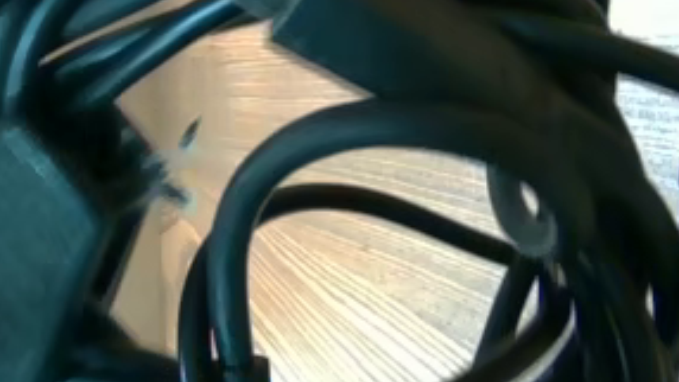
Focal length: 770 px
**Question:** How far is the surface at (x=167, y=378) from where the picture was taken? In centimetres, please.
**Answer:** Roughly 9.1cm from the viewpoint.

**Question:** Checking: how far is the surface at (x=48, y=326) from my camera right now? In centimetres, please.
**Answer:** I'd estimate 7.9cm.

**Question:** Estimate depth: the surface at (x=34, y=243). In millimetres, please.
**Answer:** I'd estimate 76mm.

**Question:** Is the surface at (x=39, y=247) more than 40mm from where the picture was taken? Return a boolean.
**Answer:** True

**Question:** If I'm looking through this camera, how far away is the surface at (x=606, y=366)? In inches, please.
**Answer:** Its depth is about 3.8in.

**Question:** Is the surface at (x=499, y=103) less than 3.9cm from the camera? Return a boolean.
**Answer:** False

